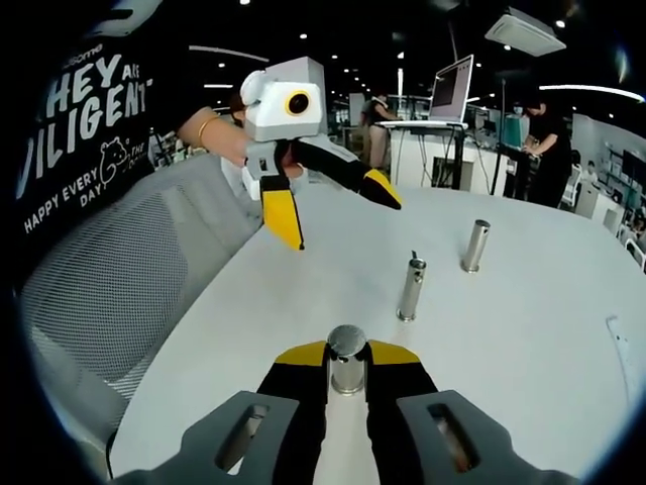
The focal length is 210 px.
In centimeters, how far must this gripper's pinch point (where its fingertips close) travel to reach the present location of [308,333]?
6.3

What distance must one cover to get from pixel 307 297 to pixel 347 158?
151 millimetres

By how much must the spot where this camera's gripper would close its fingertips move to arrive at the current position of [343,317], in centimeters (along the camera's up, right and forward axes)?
(-0.4, 0.2, 6.7)

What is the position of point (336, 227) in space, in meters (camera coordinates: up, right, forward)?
(0.031, -0.001, 0.342)

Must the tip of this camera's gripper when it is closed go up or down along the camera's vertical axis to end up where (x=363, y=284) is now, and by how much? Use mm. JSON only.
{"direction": "up", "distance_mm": 21}

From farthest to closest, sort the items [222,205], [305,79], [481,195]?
1. [305,79]
2. [481,195]
3. [222,205]

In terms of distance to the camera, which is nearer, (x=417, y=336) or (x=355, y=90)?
(x=417, y=336)

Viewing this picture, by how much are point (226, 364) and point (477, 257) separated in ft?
0.942

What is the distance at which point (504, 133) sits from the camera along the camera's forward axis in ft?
3.773

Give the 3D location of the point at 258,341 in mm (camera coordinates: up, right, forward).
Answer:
(-85, -71, 171)

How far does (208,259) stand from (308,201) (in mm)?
242

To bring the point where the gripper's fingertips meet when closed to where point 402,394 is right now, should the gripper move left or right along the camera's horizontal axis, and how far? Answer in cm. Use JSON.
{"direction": "right", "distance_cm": 1.8}

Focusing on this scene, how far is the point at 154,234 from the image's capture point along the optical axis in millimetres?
210

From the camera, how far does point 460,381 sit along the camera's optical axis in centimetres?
12.2

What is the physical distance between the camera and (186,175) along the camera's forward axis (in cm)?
25.3

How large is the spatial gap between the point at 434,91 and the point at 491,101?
15.588ft

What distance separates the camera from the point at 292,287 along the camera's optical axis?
231 mm

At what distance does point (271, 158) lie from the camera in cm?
18.1

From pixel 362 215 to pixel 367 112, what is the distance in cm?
353.8

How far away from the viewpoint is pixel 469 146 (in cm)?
162.8

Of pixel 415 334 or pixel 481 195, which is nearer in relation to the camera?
pixel 415 334

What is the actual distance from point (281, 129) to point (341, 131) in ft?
16.624

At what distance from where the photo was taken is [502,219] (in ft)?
1.121

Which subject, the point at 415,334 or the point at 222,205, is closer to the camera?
the point at 415,334

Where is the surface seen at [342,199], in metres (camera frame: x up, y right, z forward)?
(0.100, 0.012, 0.443)

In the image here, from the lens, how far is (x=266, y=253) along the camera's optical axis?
11.50 inches

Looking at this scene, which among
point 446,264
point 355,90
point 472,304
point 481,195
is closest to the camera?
point 472,304
